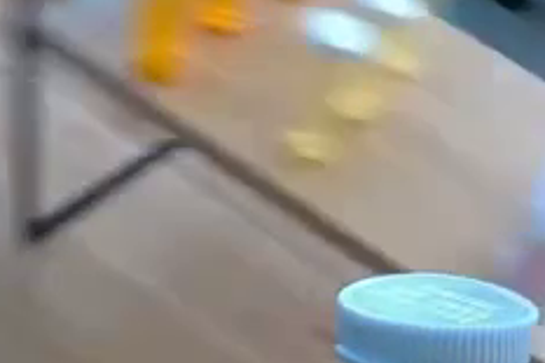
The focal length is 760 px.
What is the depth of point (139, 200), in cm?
48.2
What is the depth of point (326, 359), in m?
0.447
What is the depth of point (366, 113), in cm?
36.2
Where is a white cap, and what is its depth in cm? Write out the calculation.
Pixel: (433, 326)
Edges: (338, 319), (529, 335)
Size in the image = sqrt((529 - 338)**2 + (335 - 319)**2) = 192 px
True size ~ 2.4 cm
Distance = focal length * true size / size in the image = 760 * 2.4 / 192 = 9.5 cm
